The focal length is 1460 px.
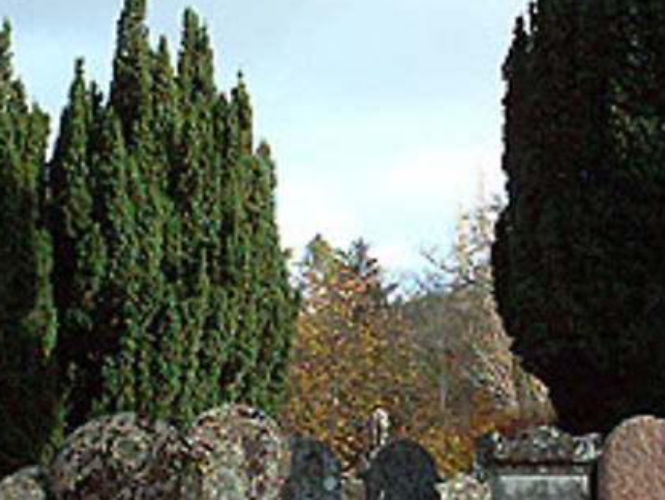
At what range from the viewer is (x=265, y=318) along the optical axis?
18.5 m

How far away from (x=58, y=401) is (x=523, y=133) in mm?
6001

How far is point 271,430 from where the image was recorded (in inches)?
381

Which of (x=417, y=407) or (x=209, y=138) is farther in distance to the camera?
(x=417, y=407)

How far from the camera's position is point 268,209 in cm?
1932

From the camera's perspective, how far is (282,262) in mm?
19322

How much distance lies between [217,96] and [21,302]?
4445 millimetres

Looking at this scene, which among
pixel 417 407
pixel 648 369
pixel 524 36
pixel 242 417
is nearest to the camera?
pixel 242 417

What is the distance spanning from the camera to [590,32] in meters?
15.5

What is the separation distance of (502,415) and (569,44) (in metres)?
19.9

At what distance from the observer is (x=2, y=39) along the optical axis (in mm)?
18296

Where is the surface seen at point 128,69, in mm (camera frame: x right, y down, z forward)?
(-2544, -2256, 18327)

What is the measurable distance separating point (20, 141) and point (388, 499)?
6139 mm

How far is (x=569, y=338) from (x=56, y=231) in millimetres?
6232

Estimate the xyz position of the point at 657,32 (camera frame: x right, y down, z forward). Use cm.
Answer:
(336, -225, 1499)

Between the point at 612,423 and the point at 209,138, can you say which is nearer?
the point at 612,423

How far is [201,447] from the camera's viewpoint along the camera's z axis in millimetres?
7857

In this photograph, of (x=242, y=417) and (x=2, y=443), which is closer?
(x=242, y=417)

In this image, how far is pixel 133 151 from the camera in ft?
58.5

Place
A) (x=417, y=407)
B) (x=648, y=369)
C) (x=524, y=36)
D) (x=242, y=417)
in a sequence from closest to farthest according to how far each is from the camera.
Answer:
(x=242, y=417), (x=648, y=369), (x=524, y=36), (x=417, y=407)

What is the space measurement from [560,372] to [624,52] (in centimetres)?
342

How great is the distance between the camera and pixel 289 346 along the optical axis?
62.3 ft

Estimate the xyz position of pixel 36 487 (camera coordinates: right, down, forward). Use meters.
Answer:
(-2.67, 2.15, 13.22)
